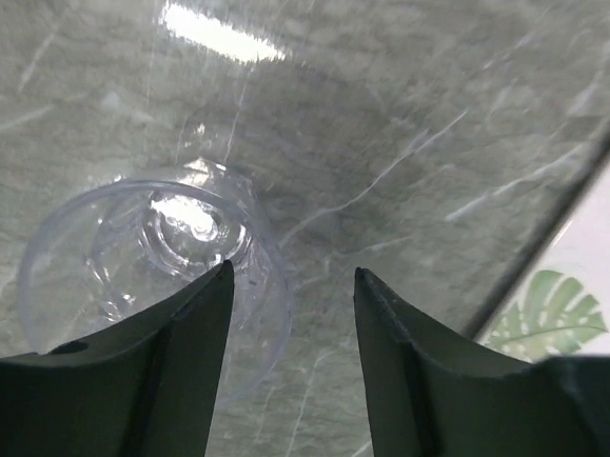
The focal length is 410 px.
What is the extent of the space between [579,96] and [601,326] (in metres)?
0.141

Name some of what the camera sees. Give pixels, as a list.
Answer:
- clear glass (142, 260)

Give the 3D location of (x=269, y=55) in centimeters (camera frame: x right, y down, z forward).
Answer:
(-1.6, -8.0, 18.9)

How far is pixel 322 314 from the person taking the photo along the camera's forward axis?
0.775 ft

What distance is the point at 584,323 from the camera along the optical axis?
0.810 feet

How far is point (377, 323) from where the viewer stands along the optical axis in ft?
0.315

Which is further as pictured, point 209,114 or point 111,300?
point 111,300

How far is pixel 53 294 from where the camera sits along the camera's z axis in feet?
0.717

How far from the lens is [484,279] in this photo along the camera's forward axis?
23.8 cm

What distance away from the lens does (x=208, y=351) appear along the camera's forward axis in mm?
112

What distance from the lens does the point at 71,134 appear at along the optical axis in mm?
193

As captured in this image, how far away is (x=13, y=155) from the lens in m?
0.194

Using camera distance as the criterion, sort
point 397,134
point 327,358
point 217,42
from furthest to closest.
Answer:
1. point 327,358
2. point 397,134
3. point 217,42

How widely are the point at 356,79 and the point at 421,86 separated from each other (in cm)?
3.3

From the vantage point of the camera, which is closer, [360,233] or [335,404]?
[360,233]

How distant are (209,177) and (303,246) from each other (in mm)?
61

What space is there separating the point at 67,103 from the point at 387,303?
0.566ft

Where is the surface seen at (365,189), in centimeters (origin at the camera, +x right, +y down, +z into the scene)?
(3.1, -2.0, 21.4)
